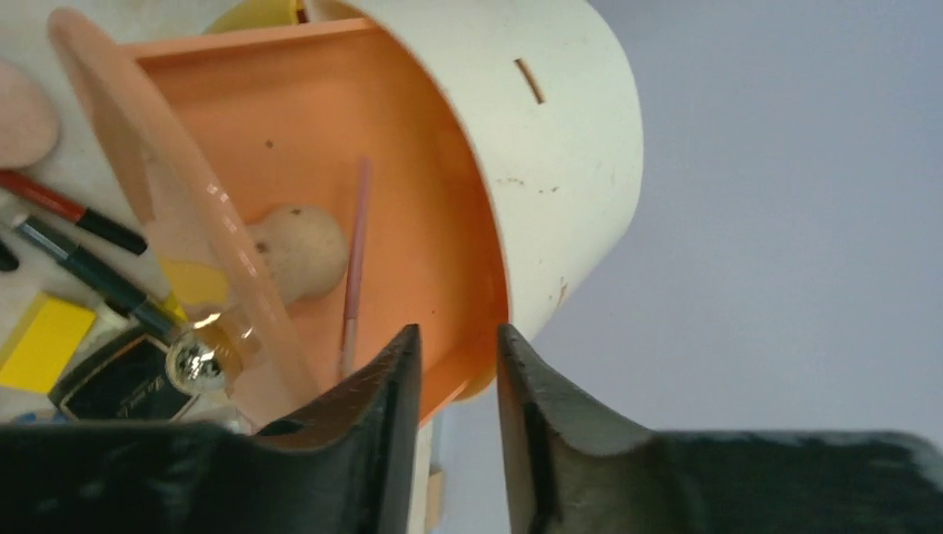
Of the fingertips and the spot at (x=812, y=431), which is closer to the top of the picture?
the fingertips
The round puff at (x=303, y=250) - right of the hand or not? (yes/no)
no
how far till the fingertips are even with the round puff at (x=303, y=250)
0.037m
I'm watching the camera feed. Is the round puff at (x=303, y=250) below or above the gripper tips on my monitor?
above
